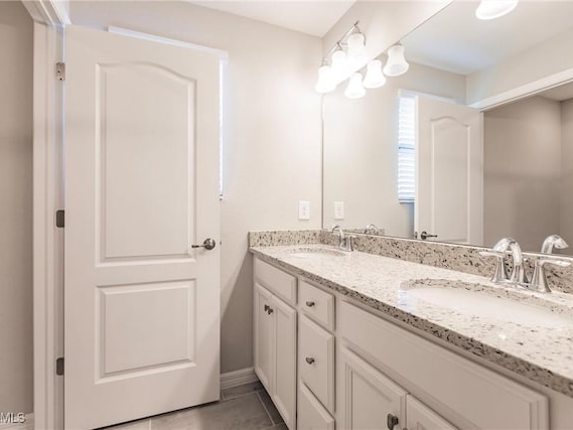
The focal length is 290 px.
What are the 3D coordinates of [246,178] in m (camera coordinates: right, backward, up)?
(-0.26, -1.83, 0.23)

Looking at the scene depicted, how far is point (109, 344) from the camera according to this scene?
4.67 ft

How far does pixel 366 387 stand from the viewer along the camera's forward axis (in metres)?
0.84

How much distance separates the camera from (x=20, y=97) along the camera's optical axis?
1357 millimetres

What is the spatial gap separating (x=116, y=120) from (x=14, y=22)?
644mm

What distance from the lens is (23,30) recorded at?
4.45 feet

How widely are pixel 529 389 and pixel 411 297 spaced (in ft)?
1.05

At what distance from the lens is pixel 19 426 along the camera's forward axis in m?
1.37

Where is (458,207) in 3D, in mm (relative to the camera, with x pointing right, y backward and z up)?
(710, -1206, 29)

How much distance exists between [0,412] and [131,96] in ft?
5.57

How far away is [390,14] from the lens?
1.53m

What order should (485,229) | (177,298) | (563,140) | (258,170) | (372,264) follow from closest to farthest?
(563,140) → (485,229) → (372,264) → (177,298) → (258,170)

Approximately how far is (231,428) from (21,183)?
1599 mm

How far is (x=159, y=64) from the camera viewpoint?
1.49 m

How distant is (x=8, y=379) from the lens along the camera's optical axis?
1369 millimetres

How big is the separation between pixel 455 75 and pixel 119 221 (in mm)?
1683

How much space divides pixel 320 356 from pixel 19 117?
5.80 ft

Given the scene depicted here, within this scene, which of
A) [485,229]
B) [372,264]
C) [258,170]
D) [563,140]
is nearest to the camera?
[563,140]

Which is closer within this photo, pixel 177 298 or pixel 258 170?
pixel 177 298

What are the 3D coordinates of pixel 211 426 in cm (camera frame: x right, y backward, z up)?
(-38, -144, -107)

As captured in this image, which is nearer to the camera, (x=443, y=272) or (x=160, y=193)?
(x=443, y=272)

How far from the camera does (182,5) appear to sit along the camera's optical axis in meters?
1.68
